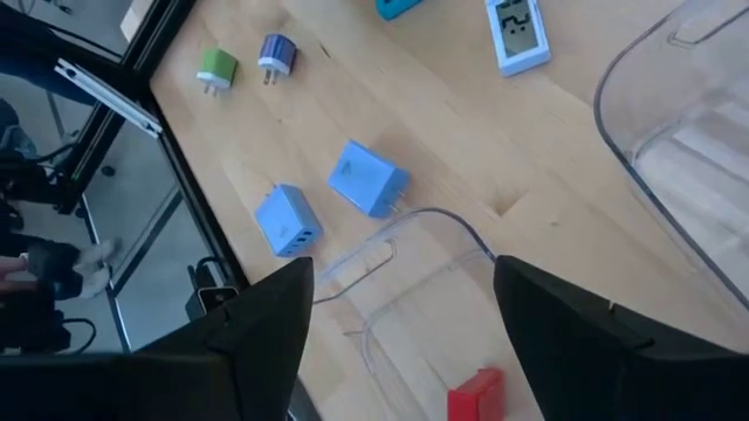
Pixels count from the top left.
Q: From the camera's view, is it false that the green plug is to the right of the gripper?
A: Yes
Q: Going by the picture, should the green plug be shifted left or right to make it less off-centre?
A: Right
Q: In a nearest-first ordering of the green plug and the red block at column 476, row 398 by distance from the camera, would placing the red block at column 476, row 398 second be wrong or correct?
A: Wrong
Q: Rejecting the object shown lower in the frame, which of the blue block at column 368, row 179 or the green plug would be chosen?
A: The green plug
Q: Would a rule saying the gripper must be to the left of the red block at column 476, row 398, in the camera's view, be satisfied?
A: Yes
